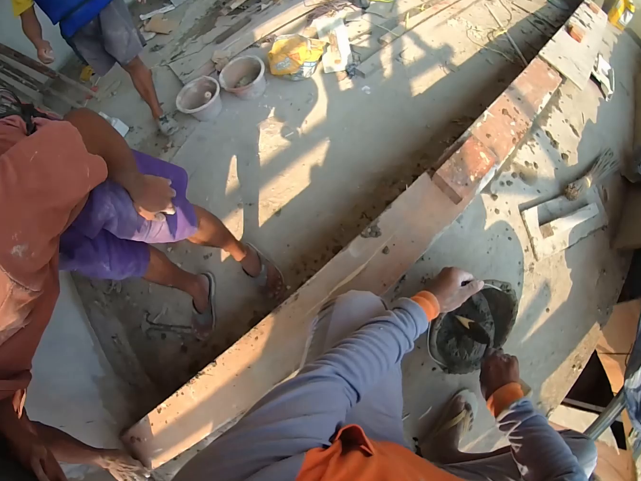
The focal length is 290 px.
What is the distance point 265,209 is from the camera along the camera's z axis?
1212 millimetres

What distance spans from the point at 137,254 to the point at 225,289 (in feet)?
1.48

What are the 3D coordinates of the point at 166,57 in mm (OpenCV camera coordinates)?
(-1092, -1364, 1628)

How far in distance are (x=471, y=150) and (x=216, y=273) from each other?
102.1 centimetres

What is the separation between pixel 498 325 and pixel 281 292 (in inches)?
29.90

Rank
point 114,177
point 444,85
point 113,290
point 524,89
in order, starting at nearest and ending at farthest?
point 114,177 < point 524,89 < point 113,290 < point 444,85

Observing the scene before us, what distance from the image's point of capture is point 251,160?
51.06 inches

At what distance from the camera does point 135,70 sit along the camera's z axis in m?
1.06

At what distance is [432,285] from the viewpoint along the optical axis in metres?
0.51

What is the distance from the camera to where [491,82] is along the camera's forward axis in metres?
1.31

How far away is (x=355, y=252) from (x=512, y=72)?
66.51 inches

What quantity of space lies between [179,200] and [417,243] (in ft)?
2.07

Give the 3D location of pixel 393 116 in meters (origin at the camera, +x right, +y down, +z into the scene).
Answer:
(0.353, -0.585, 1.282)

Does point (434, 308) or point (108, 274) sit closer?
point (434, 308)

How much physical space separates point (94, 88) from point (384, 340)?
285.5 cm

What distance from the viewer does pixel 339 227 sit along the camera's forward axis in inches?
45.27

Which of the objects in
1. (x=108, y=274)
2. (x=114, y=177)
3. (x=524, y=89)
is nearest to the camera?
(x=114, y=177)

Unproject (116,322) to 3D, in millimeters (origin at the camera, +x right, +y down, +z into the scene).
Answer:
(-964, 392, 1114)

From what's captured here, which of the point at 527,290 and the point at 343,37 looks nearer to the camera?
the point at 527,290

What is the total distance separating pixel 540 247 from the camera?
0.72m

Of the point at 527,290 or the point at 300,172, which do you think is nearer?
the point at 527,290

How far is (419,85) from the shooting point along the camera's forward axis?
1.31 m

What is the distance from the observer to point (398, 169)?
1219mm
